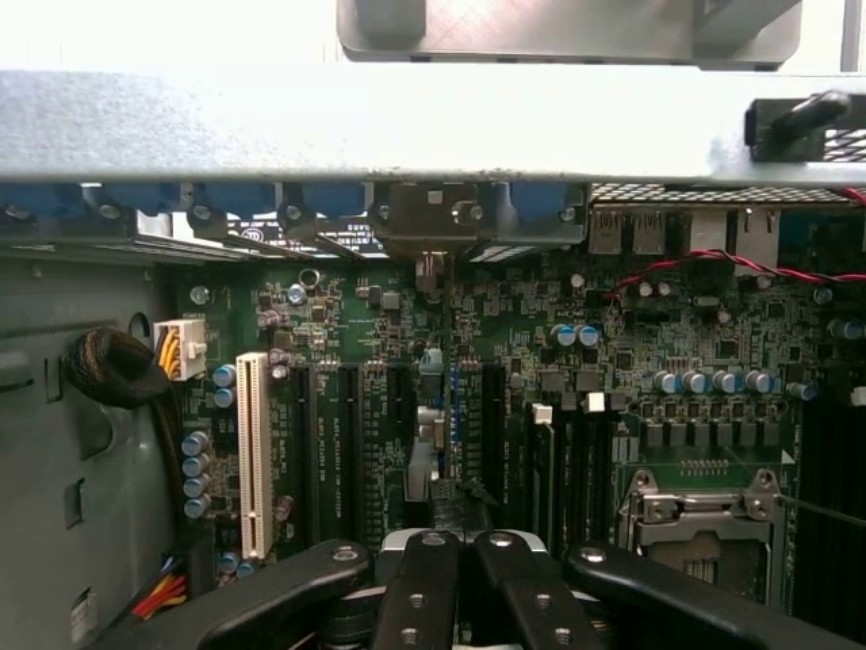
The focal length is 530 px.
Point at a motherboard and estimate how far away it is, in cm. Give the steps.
Position in the image: (602, 392)
Opposite edges: (183, 385), (800, 413)
Apparent size = sqrt((800 - 183)^2 + (413 - 385)^2) = 618 px
True size: about 27.2 cm
Distance from the camera = focal length * true size / apparent size = 530 * 27.2 / 618 = 23.3 cm
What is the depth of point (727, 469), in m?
0.236
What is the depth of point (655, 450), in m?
0.235
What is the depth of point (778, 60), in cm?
23.9
